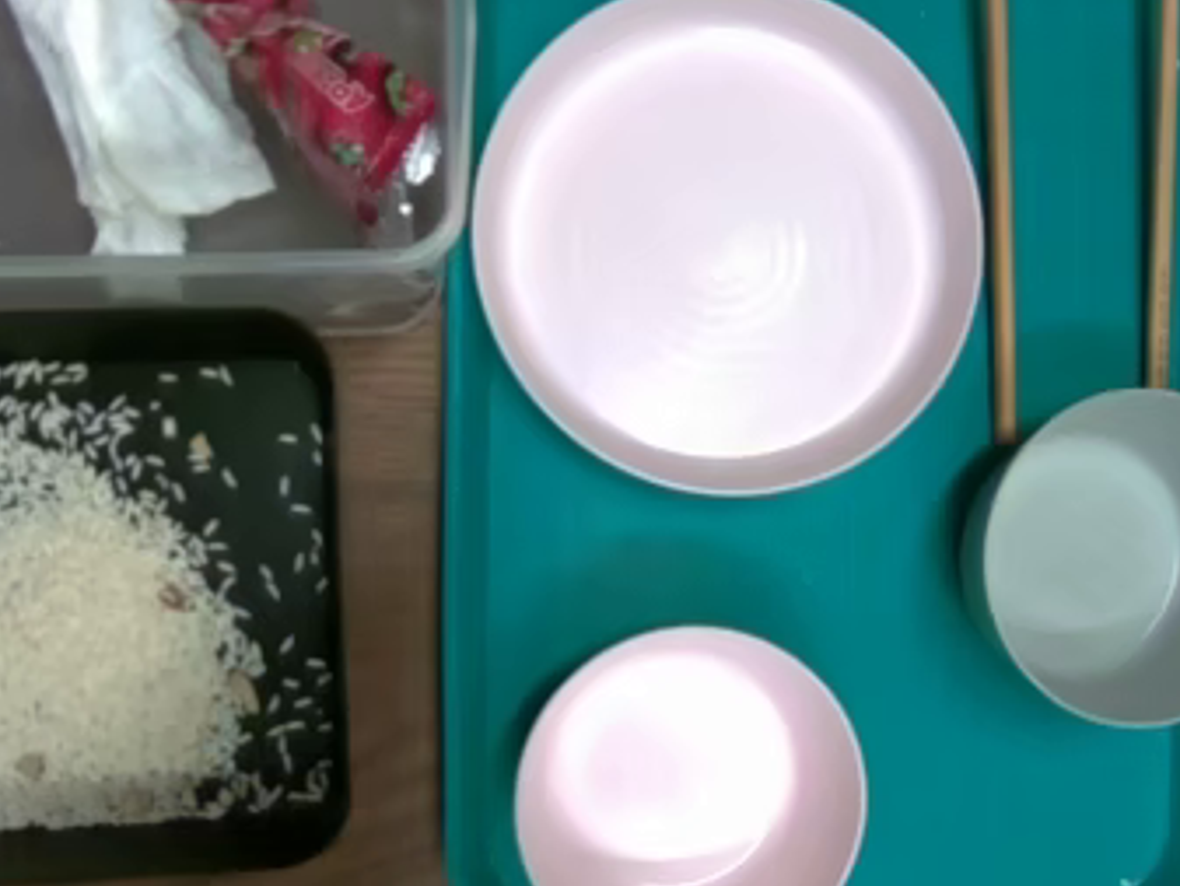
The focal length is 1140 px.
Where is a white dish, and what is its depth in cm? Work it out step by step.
Position in the image: (691, 775)
Endpoints: (516, 801), (863, 801)
Size in pixels = 863 - 516 = 347 px
Actual size: about 12.1 cm
Depth = focal length * actual size / size in pixels = 1140 * 12.1 / 347 = 39.8 cm
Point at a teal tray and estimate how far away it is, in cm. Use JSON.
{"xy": [1041, 852], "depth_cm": 44.8}
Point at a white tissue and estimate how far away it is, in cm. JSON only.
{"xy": [162, 152], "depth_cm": 37.7}
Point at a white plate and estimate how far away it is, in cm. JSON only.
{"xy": [730, 208], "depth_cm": 42.3}
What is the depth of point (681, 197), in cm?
42.1
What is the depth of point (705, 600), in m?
0.431
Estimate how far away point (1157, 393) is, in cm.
40.5
